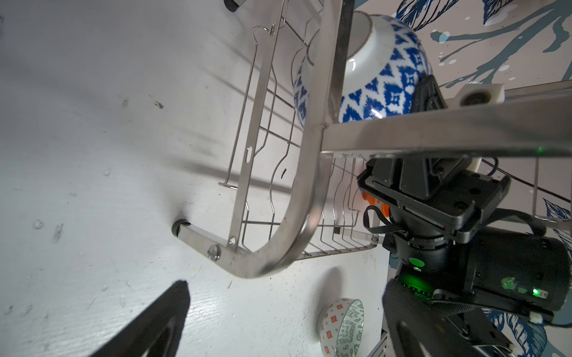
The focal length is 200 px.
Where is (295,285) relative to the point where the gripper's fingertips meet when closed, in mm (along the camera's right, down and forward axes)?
(18, 119, 234)

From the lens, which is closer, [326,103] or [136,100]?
[326,103]

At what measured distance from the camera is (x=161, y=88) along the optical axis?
174 mm

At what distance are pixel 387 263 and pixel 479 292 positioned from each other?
55.8 centimetres

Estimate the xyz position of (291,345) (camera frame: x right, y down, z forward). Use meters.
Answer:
(0.011, 0.262, 0.327)

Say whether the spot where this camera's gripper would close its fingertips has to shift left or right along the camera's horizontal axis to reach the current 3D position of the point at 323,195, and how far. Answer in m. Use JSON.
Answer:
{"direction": "right", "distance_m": 0.018}

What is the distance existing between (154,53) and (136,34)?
0.050 ft

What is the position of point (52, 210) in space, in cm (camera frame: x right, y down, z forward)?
(-15.3, 2.3, 13.2)

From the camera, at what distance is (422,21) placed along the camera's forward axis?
1.316ft

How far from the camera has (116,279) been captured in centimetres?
15.8

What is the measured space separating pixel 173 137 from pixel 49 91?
76mm

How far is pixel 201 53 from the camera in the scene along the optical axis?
0.20 meters

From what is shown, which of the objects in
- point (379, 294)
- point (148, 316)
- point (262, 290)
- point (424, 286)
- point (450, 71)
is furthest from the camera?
point (379, 294)

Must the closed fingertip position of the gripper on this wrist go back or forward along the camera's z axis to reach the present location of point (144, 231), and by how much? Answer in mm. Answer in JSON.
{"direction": "forward", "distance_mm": 76}

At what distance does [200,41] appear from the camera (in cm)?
19.7

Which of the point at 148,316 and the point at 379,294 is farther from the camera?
the point at 379,294

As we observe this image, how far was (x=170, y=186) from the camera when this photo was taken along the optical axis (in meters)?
0.18

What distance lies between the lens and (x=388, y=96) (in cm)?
13.3

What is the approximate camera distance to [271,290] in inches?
11.32

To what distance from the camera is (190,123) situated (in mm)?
193

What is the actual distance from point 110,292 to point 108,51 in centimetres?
17.1

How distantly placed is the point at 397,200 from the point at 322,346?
307 millimetres

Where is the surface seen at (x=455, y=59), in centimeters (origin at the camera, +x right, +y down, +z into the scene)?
(40.0, -25.2, 47.2)

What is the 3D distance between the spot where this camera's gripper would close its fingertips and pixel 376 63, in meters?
0.14

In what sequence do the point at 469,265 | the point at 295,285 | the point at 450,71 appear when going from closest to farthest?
the point at 469,265 < the point at 295,285 < the point at 450,71

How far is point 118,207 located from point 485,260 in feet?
1.06

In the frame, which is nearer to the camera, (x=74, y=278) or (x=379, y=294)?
(x=74, y=278)
